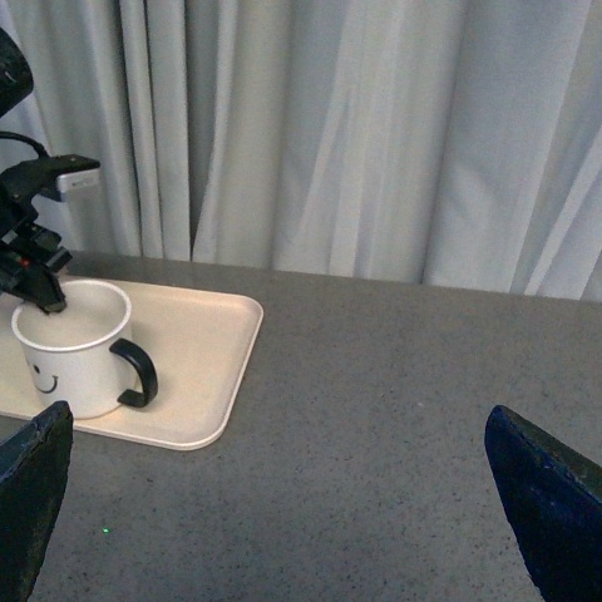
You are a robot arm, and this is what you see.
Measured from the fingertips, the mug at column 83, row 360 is 312 millimeters away.
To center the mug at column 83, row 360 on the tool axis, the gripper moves 128 millimeters left and 158 millimeters down.
